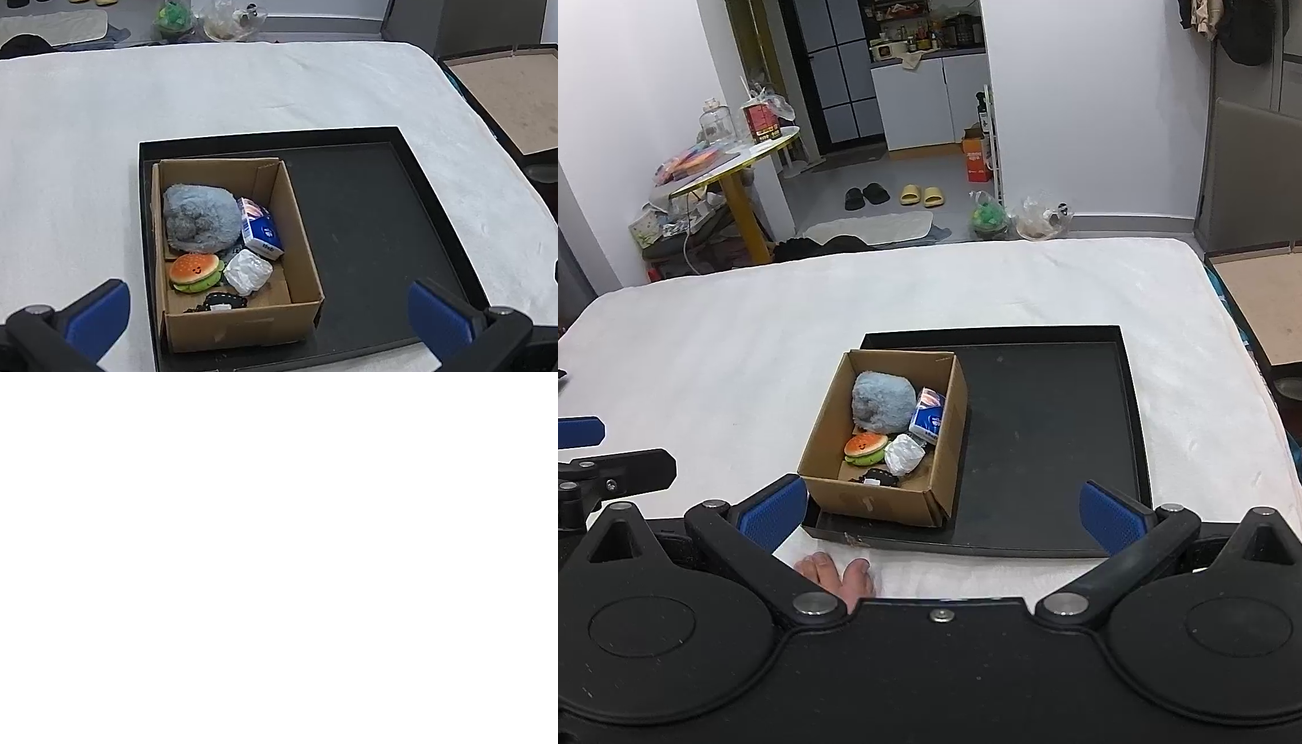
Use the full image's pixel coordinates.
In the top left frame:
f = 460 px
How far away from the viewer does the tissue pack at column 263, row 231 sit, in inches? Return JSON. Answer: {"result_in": 21.0}
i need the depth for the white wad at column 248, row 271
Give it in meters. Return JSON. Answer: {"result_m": 0.489}
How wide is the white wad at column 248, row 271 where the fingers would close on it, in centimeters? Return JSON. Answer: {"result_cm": 4.5}
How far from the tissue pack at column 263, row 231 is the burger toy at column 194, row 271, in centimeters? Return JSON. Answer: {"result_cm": 9.5}
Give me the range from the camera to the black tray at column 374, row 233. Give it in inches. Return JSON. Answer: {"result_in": 24.3}
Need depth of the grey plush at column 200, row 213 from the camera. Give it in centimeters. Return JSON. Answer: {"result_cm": 49.7}
